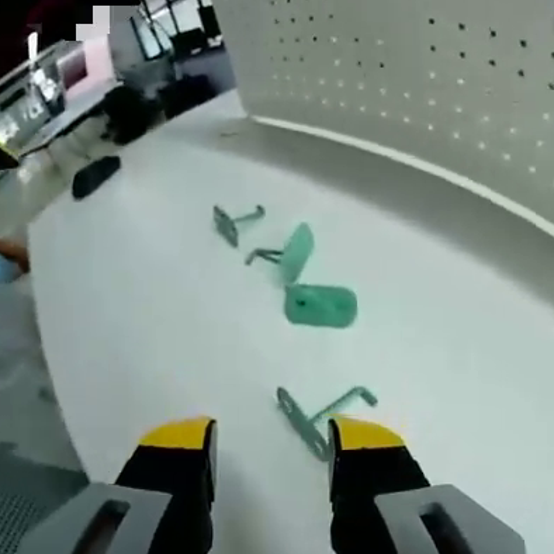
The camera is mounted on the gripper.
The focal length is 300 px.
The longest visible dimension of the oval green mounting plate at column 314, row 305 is 0.044 m.
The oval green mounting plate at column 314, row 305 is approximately 0.024 m in width.
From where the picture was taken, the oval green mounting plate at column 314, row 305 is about 0.177 m away.
